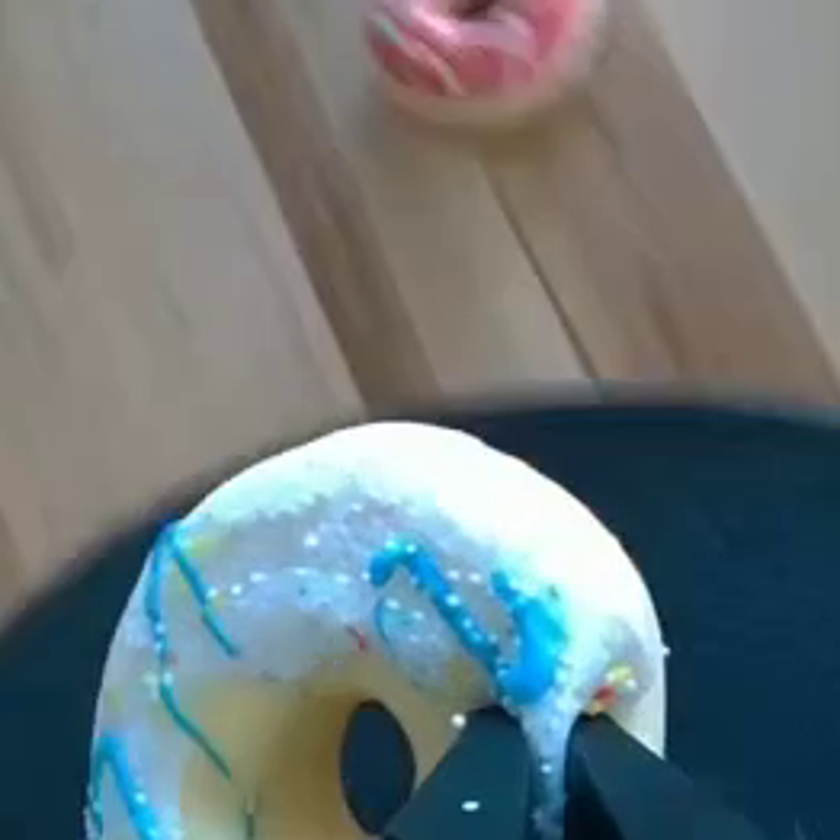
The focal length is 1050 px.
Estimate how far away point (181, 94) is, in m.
0.24
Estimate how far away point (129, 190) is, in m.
0.25
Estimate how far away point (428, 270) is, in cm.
22.4
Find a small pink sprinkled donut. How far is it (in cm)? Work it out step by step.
Pixel: (482, 56)
Endpoints: (376, 60), (591, 60)
Size in pixels = 591 - 376 = 215 px
True size ≈ 4.5 cm
Depth = focal length · true size / size in pixels = 1050 · 4.5 / 215 = 22.0 cm
